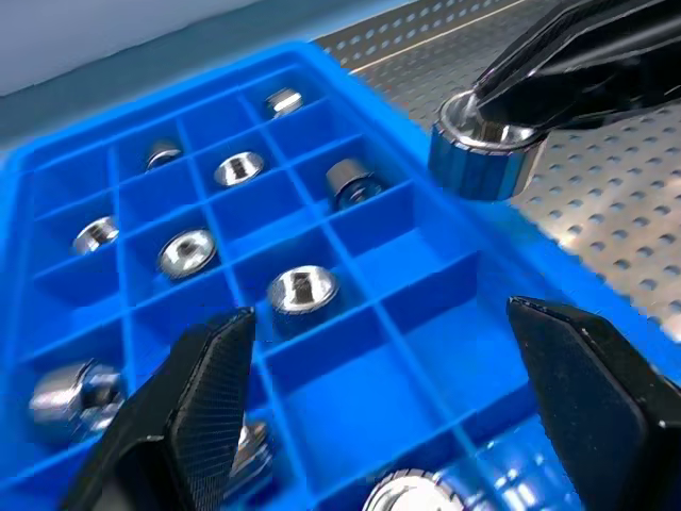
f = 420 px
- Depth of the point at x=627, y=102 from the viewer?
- 3.7 in
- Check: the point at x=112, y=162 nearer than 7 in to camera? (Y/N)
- N
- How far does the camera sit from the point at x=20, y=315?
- 7.8 in
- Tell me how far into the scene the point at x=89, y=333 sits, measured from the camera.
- 7.5 in
